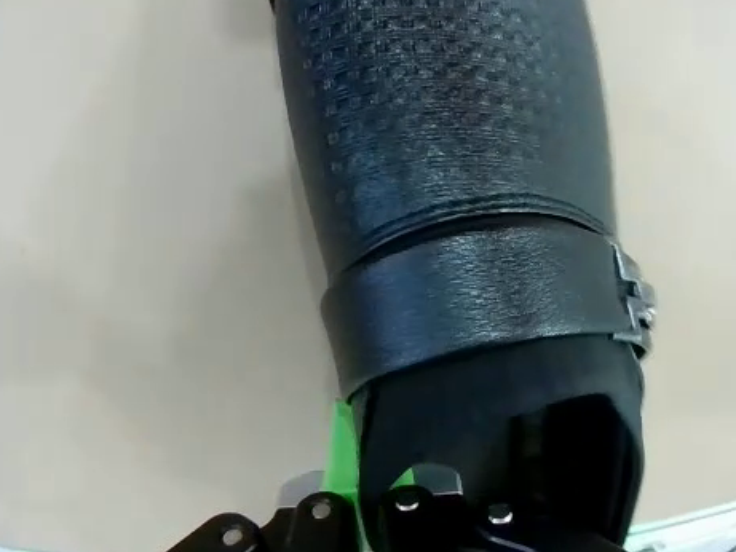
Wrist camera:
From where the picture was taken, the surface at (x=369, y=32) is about 113 mm away.
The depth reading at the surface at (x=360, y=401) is 116 mm.
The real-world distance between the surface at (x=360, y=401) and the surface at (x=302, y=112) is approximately 63 mm.
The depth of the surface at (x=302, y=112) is 124 mm.
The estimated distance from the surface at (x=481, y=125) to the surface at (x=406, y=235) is 27 mm.
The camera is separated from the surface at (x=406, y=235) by 110 mm.
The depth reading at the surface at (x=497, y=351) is 103 mm.
